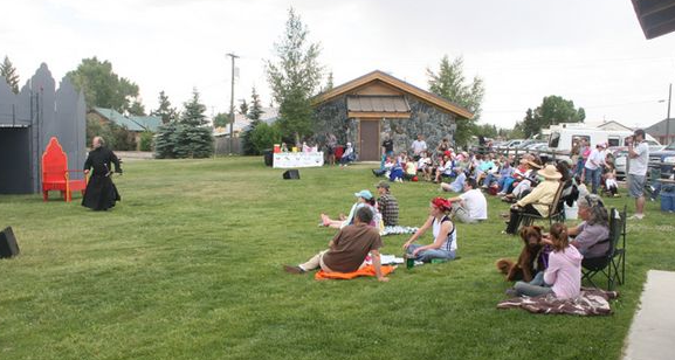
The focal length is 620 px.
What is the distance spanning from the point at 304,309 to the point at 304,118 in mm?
24980

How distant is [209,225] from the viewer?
12419 mm

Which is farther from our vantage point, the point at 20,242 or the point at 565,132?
the point at 565,132

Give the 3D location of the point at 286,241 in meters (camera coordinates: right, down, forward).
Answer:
(-0.87, 1.04, 10.44)

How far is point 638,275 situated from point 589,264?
3.96ft

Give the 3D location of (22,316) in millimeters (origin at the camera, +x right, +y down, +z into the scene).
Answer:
(-3286, 1423, 6417)

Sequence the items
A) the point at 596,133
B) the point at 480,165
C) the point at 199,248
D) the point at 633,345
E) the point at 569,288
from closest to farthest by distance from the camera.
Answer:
1. the point at 633,345
2. the point at 569,288
3. the point at 199,248
4. the point at 480,165
5. the point at 596,133

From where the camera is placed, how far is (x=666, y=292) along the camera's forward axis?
6.89m

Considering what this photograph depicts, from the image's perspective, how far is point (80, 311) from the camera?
654cm

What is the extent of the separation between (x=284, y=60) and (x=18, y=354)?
27266 mm

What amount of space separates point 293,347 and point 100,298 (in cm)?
291

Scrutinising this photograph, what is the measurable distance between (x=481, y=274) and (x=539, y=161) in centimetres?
862

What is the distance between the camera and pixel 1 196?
18.3 m

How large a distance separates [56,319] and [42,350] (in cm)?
91

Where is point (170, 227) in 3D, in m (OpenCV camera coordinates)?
(-3.30, 0.93, 12.14)

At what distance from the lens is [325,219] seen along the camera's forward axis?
469 inches

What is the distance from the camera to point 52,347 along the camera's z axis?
547cm

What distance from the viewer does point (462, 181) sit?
58.3ft

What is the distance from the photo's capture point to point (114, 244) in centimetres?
1033

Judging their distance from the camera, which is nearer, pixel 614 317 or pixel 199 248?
pixel 614 317

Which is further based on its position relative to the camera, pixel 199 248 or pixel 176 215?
pixel 176 215

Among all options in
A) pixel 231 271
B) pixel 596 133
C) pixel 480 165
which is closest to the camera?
pixel 231 271

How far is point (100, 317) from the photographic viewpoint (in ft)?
20.8
